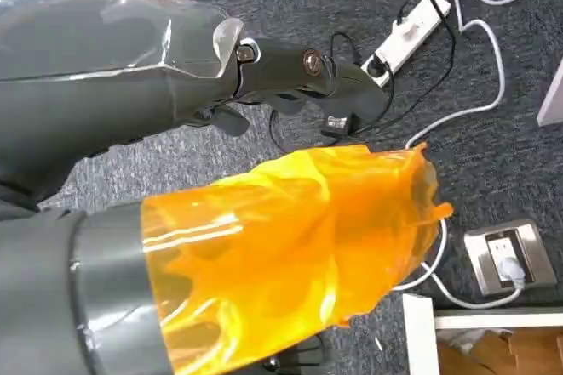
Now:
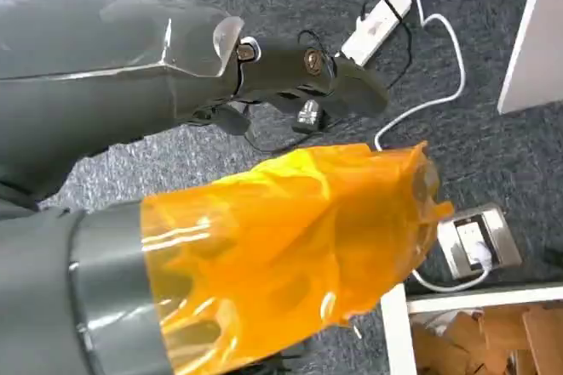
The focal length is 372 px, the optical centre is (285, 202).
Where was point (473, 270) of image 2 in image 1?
[503, 288]
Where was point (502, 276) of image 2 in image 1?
[534, 296]
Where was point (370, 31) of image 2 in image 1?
[405, 36]
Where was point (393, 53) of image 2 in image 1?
[428, 59]
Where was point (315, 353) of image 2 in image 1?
[334, 362]
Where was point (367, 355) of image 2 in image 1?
[387, 368]
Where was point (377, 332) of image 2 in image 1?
[399, 345]
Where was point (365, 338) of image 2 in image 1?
[387, 350]
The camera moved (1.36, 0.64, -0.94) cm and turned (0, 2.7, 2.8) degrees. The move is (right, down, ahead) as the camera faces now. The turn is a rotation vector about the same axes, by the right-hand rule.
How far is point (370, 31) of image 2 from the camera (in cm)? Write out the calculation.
In image 1: (405, 36)
Lens distortion: small
With the camera's turn undone = (405, 36) rotated by (0, -2.7, -2.8) degrees = (378, 33)
Shift in x = 378 - 370 = 8 px, too small to triangulate
Depth by eye ≈ 66.1 cm
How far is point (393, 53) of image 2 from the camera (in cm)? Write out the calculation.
In image 1: (428, 59)
Lens distortion: small
With the camera's turn undone = (428, 59) rotated by (0, -2.7, -2.8) degrees = (401, 55)
Shift in x = 401 - 393 = 8 px, too small to triangulate
Depth by eye ≈ 66.8 cm
